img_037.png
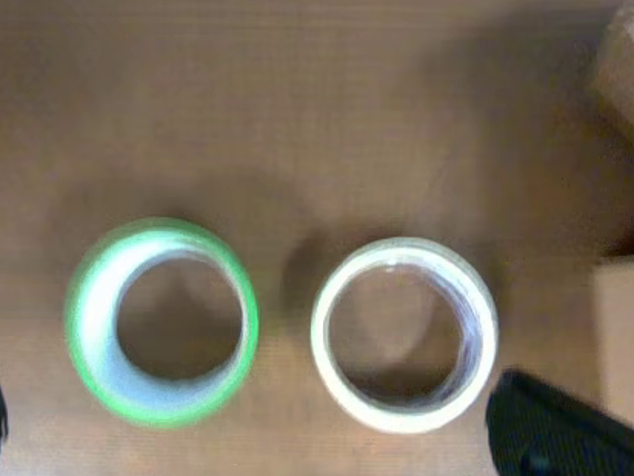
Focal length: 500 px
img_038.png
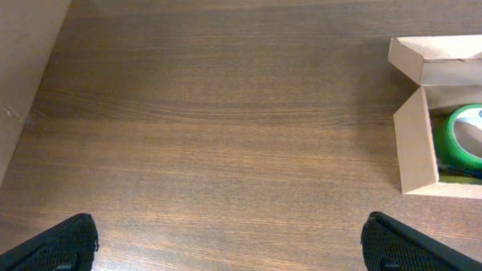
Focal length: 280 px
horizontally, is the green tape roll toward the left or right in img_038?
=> right
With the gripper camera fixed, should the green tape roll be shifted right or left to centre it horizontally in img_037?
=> right
